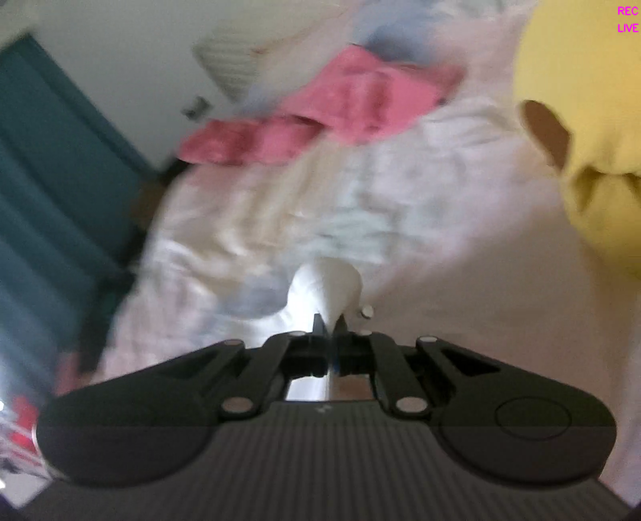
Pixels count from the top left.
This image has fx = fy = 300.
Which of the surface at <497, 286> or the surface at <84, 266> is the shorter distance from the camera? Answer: The surface at <497, 286> is the nearer one.
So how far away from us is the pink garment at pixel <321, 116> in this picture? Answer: Maybe 57.1 cm.
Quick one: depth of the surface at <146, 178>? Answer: Estimated at 167.8 cm.
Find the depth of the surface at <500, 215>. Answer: Estimated at 22.6 cm.
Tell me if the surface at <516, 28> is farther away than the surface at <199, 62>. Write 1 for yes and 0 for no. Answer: 0
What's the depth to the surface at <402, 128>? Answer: Close to 40.2 cm.
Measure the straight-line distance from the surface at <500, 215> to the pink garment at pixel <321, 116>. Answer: approx 45.3 cm
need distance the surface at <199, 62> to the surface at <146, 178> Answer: My estimate is 98.4 cm.
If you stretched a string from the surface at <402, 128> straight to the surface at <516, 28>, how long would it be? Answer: 37.5 cm or so.
